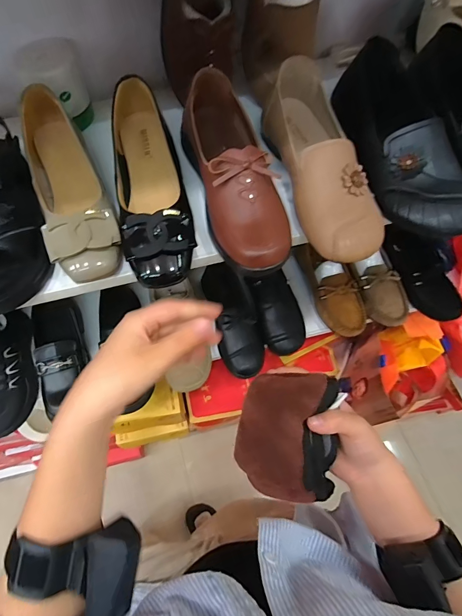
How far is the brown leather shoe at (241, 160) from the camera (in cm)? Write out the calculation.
Edges: (201, 68), (267, 272)
Real size across the line of sight ≈ 22.4 cm
Apparent size = √((267 − 201)² + (272 − 68)²) = 214 px
Focal length ≈ 350 px
Depth = focal length × real size / apparent size = 350 × 22.4 / 214 = 36.6 cm
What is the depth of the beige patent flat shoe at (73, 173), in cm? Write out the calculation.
Edges: (46, 86), (88, 282)
Real size across the line of sight ≈ 21.4 cm
Apparent size = √((88 − 46)² + (282 − 86)²) = 200 px
Depth = focal length × real size / apparent size = 350 × 21.4 / 200 = 37.4 cm
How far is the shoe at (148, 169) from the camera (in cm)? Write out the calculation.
Edges: (134, 75), (165, 288)
Real size across the line of sight ≈ 23.0 cm
Apparent size = √((165 − 134)² + (288 − 75)²) = 215 px
Depth = focal length × real size / apparent size = 350 × 23.0 / 215 = 37.4 cm
